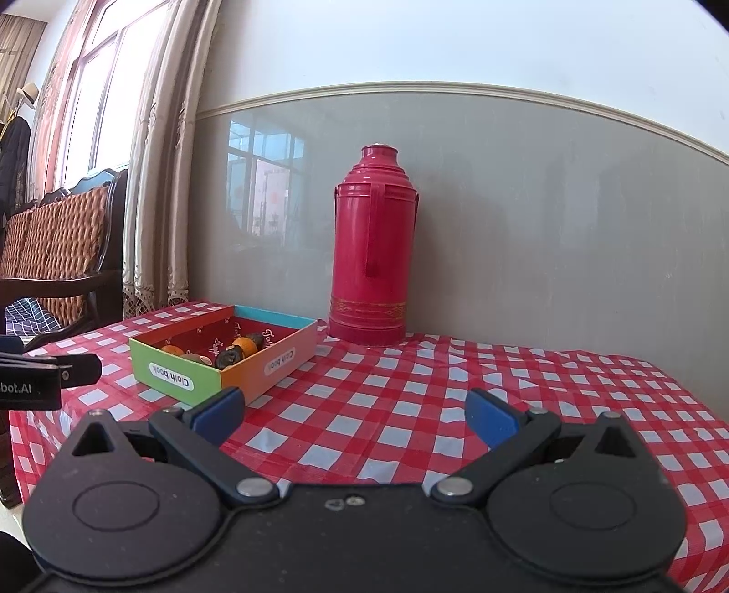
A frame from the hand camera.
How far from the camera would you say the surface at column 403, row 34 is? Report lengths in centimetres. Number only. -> 61.5
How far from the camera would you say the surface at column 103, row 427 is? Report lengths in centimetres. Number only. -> 6.7
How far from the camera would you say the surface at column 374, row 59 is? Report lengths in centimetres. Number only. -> 65.0
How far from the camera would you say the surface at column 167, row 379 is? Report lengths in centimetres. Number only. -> 34.4
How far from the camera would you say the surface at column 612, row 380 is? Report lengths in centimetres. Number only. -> 45.8
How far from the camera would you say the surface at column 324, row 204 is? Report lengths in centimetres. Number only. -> 74.5
